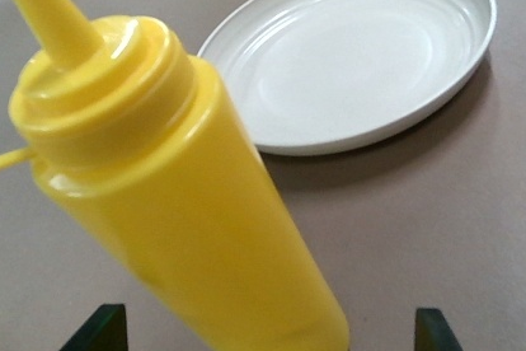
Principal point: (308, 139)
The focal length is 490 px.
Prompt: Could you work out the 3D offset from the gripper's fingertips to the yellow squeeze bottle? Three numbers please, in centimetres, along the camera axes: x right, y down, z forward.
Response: [-2.3, -6.3, -7.0]

